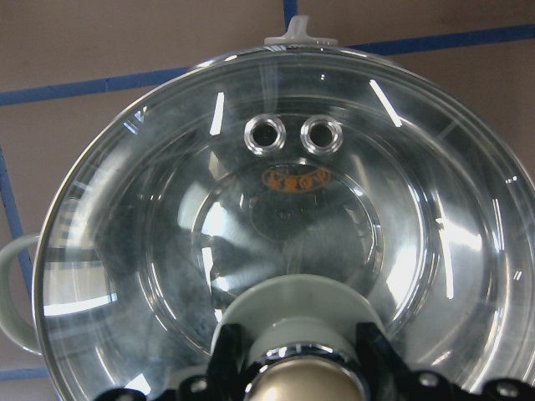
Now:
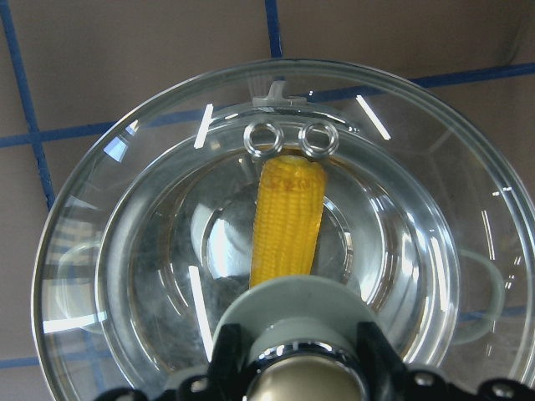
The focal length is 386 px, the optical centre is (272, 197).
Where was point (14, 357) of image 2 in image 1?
out of view
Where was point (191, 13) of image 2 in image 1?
out of view
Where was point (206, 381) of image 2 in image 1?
on the gripper
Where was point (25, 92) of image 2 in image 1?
out of view
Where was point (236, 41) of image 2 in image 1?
out of view
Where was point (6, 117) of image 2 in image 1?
out of view
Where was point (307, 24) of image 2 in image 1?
out of view
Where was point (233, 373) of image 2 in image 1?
on the gripper
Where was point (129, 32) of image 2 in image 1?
out of view
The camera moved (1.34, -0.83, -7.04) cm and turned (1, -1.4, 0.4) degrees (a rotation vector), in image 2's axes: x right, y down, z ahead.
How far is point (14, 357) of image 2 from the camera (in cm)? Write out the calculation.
In image 1: out of view, so can't triangulate
Depth by eye ≈ 42.1 cm
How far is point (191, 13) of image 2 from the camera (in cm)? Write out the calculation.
In image 1: out of view, so can't triangulate
Depth by eye ≈ 33.9 cm
